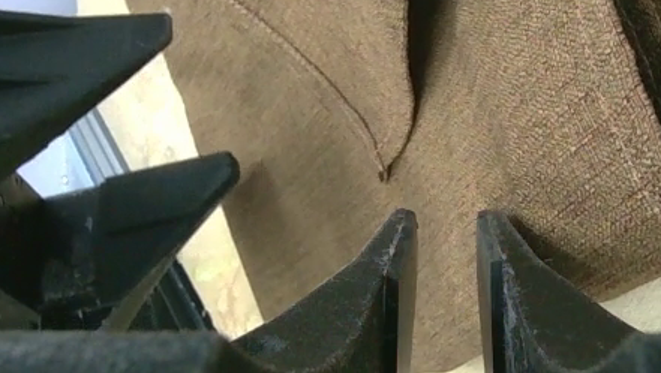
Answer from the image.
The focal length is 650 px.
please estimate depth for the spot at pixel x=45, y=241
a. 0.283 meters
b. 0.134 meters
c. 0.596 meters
a
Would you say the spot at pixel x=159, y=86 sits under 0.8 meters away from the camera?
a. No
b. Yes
b
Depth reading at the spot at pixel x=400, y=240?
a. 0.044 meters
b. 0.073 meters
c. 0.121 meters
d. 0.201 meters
c
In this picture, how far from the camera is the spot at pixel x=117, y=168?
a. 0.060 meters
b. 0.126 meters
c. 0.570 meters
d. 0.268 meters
c
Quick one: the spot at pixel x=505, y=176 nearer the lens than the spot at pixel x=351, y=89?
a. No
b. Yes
b
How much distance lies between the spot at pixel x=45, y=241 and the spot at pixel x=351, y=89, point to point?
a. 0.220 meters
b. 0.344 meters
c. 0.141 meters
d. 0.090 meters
c
